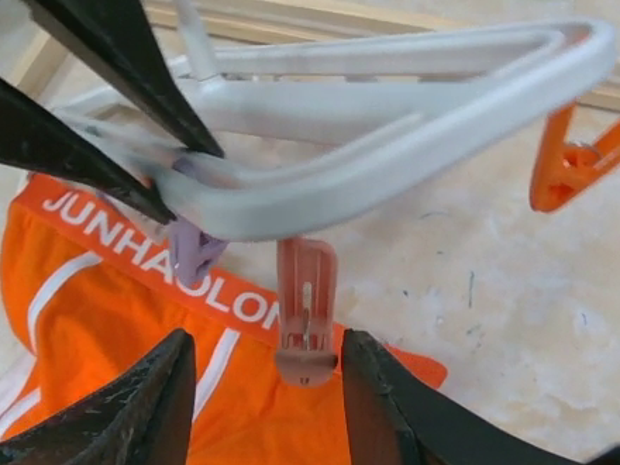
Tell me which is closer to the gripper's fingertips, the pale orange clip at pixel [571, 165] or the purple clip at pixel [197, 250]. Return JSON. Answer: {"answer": "purple clip"}
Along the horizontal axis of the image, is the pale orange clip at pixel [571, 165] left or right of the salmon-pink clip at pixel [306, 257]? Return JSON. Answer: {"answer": "right"}
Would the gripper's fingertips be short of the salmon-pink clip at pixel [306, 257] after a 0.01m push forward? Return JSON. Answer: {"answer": true}
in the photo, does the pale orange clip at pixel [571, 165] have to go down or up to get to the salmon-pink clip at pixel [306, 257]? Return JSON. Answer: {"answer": "down"}
